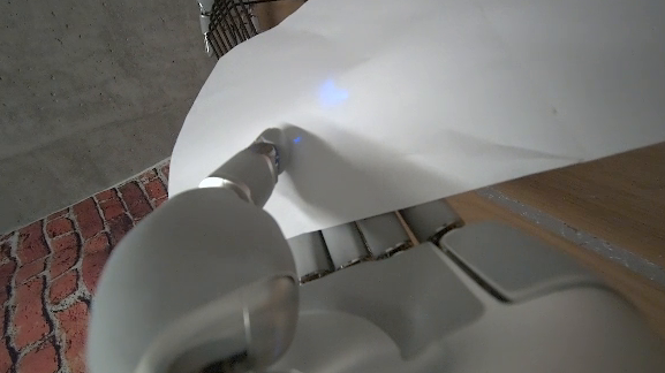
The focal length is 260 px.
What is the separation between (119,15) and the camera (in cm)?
71.4

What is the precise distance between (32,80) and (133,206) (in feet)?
1.233

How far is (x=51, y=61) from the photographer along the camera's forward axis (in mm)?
656

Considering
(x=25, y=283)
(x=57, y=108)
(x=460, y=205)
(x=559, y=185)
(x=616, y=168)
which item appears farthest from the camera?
(x=57, y=108)

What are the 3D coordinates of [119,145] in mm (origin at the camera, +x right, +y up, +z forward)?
(-710, 124, 825)

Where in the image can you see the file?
(443, 91)

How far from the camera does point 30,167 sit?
698 millimetres

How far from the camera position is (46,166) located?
28.33 inches

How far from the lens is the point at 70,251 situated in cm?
66.1

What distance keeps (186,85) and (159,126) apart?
0.161m

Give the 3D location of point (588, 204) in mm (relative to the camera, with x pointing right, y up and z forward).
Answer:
(297, -20, 311)

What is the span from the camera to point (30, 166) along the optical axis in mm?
697

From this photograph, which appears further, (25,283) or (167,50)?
(167,50)

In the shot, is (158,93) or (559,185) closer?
(559,185)

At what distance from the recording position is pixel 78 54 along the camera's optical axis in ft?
2.249

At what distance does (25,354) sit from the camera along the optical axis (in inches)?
18.84

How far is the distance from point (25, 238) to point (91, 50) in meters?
0.537

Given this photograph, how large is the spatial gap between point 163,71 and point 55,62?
25.1cm
